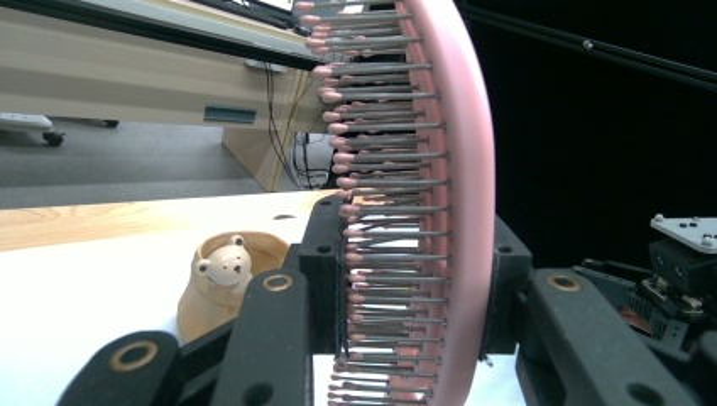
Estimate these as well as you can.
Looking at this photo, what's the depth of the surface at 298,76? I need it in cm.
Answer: 156.9
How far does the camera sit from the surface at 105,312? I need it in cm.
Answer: 28.5
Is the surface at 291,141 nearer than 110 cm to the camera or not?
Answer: no
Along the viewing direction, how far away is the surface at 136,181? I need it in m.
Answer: 1.511
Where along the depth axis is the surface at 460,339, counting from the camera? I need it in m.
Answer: 0.078
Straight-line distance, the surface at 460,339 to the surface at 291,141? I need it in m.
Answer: 1.738
